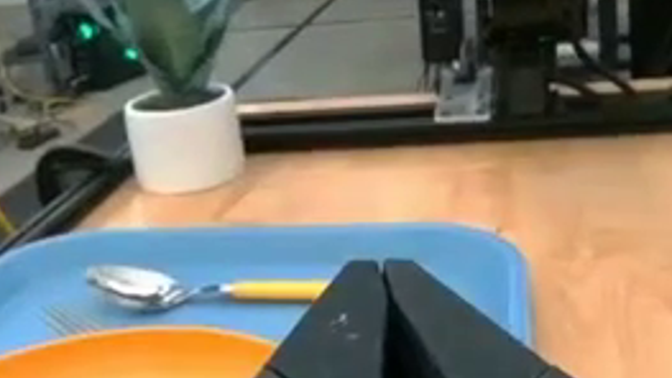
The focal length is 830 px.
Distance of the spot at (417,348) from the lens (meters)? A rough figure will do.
0.09 m
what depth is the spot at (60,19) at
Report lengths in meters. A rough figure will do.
4.82 m
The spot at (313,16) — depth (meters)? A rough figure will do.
5.23 m
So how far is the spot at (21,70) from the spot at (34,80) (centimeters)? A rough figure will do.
9 cm
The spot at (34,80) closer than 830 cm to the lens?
Yes
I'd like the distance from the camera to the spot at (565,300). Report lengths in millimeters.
481 mm
